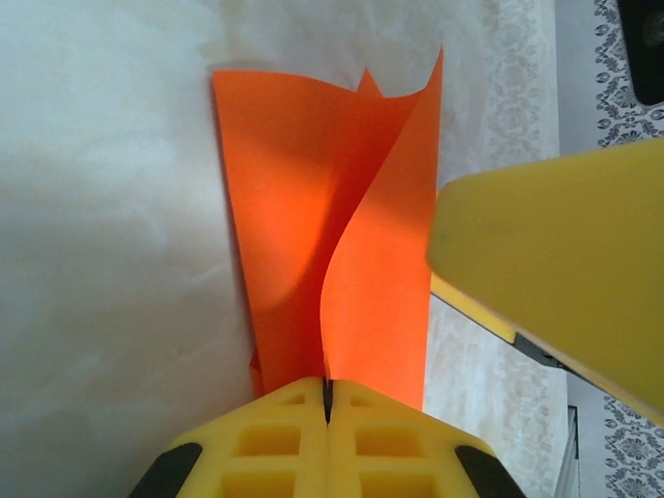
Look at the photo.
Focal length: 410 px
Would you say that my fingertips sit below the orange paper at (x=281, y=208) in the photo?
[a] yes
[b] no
[a] yes
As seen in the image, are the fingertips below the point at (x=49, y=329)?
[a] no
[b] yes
[b] yes
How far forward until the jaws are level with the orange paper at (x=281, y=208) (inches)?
0.8 in.
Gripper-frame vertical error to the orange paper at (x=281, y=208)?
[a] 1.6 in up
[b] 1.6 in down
[a] 1.6 in up
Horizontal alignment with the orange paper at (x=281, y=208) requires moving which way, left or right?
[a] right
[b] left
[b] left
